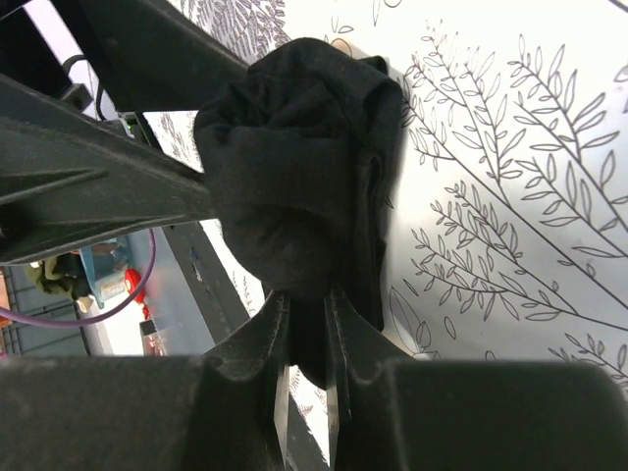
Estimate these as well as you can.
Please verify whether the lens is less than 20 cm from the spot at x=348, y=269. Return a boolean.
True

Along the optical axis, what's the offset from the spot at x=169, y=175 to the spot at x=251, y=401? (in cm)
-5.7 cm

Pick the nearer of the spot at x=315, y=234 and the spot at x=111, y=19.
The spot at x=315, y=234

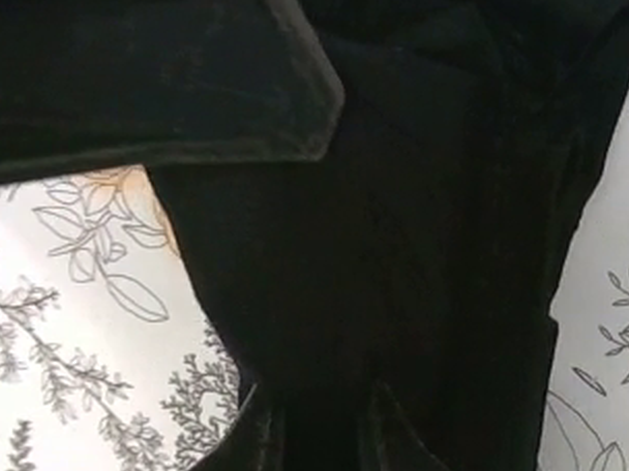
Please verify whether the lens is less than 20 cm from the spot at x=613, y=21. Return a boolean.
True

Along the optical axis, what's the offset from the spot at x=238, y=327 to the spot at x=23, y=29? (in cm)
-4.4 cm

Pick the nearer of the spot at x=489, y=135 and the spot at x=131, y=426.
The spot at x=489, y=135

